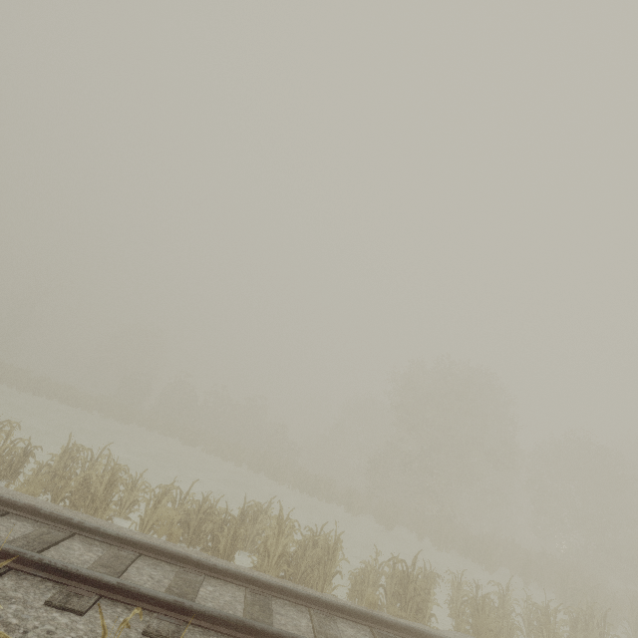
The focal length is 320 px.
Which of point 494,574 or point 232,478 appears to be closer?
point 494,574

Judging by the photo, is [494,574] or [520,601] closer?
[520,601]

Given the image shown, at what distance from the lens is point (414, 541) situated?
70.9ft

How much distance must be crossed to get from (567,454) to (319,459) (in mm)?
26960

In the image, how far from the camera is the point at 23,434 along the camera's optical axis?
659 inches

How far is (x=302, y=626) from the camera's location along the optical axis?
17.3 ft

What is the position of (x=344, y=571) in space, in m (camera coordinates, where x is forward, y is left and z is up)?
(12.19, -0.97, -9.65)

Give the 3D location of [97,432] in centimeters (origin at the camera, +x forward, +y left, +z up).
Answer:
(2464, 1713, -874)

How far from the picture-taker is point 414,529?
916 inches

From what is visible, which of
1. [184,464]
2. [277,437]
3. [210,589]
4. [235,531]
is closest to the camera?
[210,589]

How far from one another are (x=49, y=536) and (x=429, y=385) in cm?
2808

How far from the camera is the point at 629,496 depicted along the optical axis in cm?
2756

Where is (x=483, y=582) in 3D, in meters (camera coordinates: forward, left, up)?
(17.02, -8.80, -14.06)

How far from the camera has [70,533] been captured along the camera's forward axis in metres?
5.57

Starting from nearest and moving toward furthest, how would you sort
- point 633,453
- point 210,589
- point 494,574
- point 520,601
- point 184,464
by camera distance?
point 210,589 → point 520,601 → point 494,574 → point 184,464 → point 633,453

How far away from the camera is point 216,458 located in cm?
2900

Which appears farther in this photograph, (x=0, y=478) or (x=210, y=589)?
(x=0, y=478)

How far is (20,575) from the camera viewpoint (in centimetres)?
422

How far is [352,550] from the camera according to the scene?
15203mm
